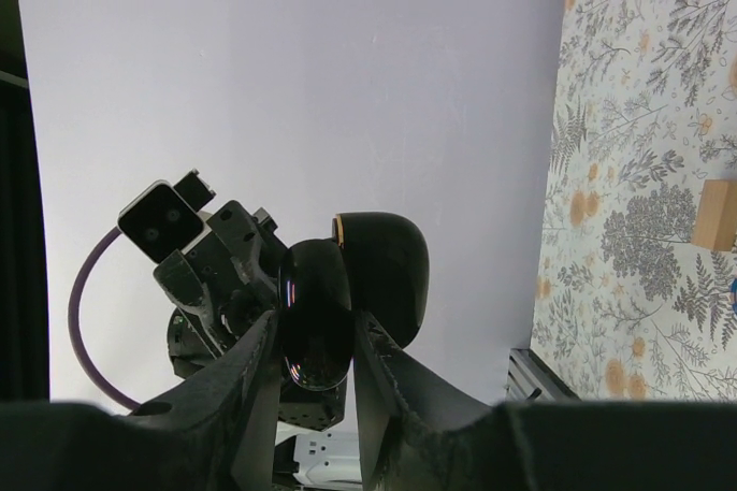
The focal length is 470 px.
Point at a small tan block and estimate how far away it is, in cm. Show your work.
Pixel: (722, 192)
Edges: (711, 249), (727, 179)
Span in pixels = √((727 − 711)² + (249 − 179)²) = 72 px
Physical span ≈ 5.0 cm
Distance from the camera = focal length × physical span ÷ span in pixels = 470 × 5.0 ÷ 72 = 32.6 cm
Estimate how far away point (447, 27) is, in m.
0.768
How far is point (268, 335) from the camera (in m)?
0.119
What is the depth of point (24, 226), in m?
2.265
